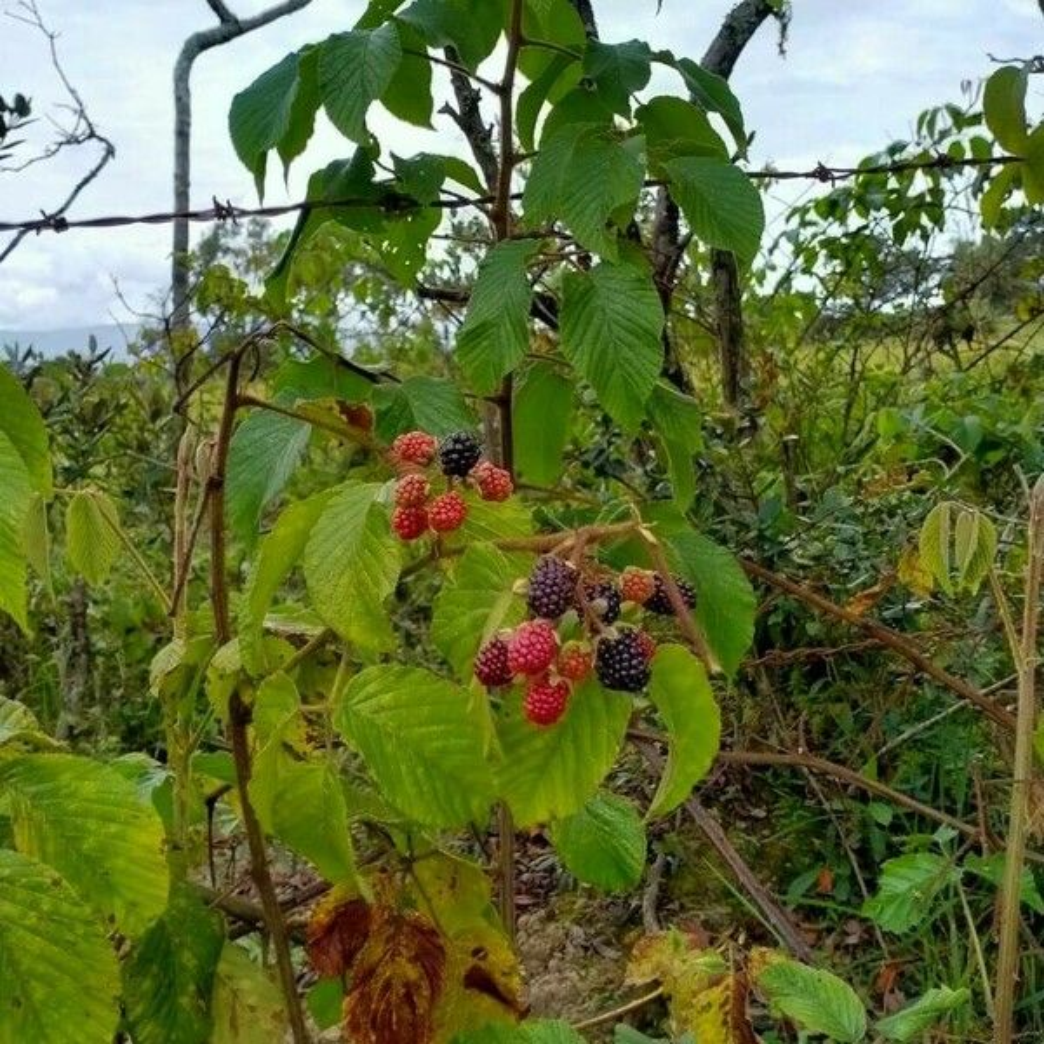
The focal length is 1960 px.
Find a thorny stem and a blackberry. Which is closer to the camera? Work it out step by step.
Thorny stem: pixel (1020, 769), depth ~ 82.3 cm
Blackberry: pixel (550, 587), depth ~ 68.2 cm
Comparison: 68.2 < 82.3
Answer: blackberry
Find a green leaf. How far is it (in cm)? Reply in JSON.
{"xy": [274, 573], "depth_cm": 79.4}
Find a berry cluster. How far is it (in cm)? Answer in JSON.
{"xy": [583, 632], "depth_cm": 69.1}
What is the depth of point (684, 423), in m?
1.071
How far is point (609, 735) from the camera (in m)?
0.711
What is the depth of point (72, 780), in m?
0.690
